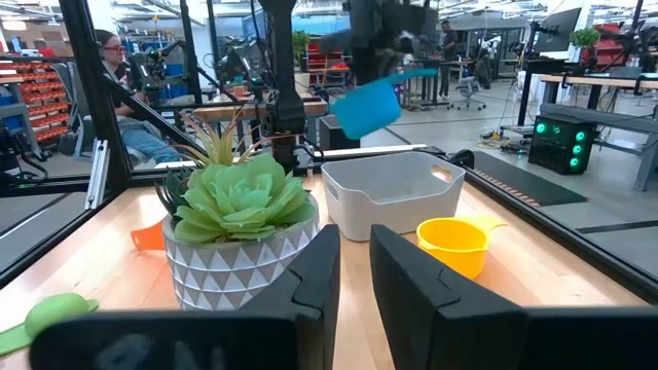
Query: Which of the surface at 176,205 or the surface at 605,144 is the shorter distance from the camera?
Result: surface at 176,205
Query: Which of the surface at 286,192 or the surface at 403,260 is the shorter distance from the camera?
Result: surface at 403,260
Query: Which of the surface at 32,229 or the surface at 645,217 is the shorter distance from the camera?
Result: surface at 32,229
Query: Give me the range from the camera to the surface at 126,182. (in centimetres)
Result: 73.1
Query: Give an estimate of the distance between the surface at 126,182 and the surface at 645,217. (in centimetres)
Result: 305.5
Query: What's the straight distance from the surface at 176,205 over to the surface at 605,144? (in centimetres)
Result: 404.0
